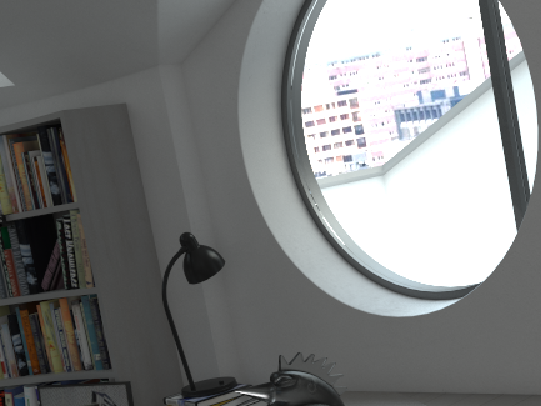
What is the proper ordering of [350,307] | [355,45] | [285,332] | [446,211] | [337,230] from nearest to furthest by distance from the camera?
[350,307] → [285,332] → [337,230] → [446,211] → [355,45]

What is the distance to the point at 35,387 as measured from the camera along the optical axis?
517 centimetres

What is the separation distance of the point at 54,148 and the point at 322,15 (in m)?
29.9

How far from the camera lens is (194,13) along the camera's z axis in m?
4.55

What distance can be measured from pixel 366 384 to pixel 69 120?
5.56 ft

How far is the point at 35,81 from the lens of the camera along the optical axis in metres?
5.23

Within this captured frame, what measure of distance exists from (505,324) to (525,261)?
253 mm

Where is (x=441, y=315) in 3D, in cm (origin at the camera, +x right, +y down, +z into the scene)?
(64, 42, 410)

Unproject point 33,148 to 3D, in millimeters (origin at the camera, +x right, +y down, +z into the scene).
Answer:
(-1076, -247, 5109)

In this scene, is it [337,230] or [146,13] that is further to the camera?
[337,230]

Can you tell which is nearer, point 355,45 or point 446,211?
point 446,211

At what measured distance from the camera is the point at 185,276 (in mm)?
4585

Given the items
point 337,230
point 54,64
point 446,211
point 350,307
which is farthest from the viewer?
point 446,211

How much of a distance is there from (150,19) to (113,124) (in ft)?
2.19

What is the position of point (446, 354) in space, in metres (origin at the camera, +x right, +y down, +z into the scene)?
(0.66, 0.57, 4.11)

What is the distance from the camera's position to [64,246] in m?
4.97

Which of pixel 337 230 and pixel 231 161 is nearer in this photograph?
pixel 231 161

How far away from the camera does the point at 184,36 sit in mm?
4702

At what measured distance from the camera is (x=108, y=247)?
4.88 metres

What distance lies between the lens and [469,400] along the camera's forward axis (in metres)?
3.95

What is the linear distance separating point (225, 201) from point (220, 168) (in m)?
0.15

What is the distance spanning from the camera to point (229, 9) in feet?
15.3

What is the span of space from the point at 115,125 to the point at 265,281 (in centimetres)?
98
